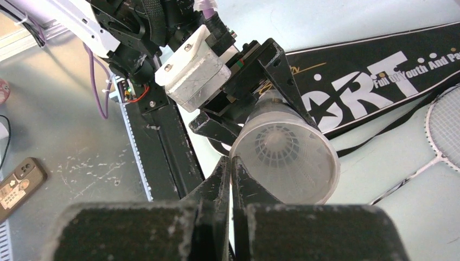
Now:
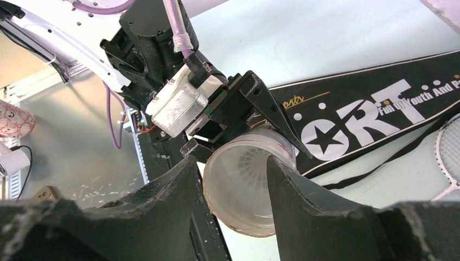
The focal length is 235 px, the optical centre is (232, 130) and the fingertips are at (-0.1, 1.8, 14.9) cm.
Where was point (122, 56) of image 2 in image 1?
[112, 12]
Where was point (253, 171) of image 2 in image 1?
[266, 148]
